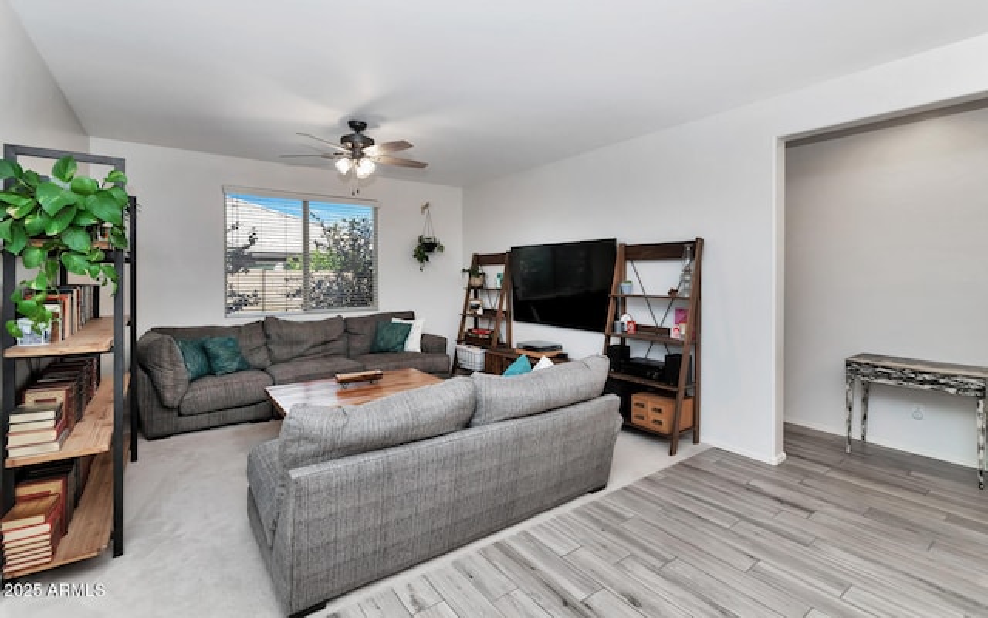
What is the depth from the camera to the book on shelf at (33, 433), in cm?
187.4
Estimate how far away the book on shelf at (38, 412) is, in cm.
190.9
